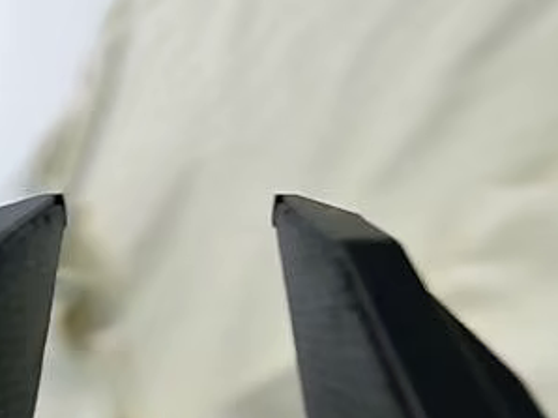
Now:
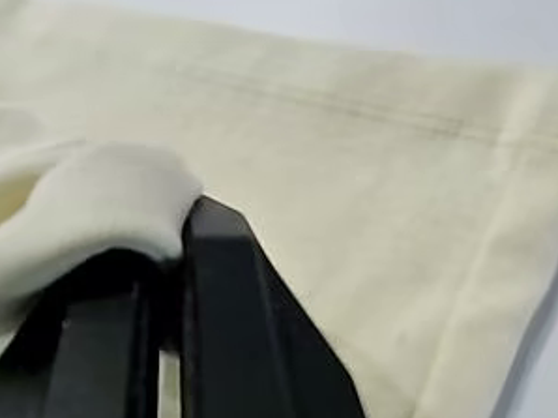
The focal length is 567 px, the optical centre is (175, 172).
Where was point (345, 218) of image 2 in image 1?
out of view
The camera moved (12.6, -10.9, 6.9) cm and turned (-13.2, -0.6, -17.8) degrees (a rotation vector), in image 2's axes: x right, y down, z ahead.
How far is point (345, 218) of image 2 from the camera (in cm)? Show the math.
Match in image 1: out of view, so can't triangulate
Estimated depth ≈ 13.6 cm
